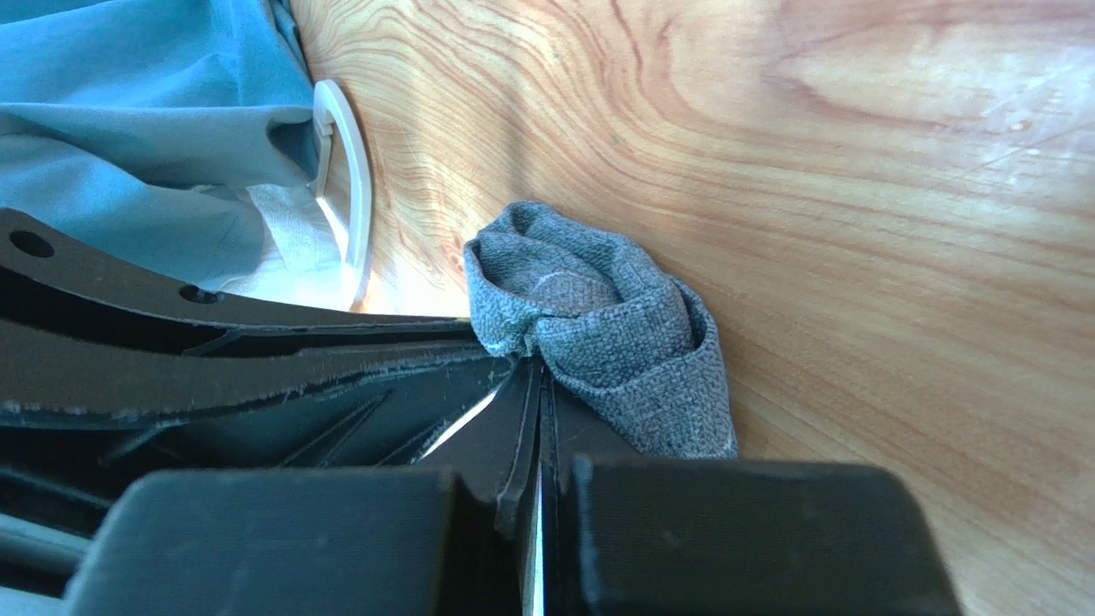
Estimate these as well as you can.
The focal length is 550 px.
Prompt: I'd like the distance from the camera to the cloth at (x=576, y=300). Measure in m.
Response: 0.12

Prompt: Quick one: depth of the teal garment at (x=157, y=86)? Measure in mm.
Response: 383

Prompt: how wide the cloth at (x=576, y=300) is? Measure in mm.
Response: 32

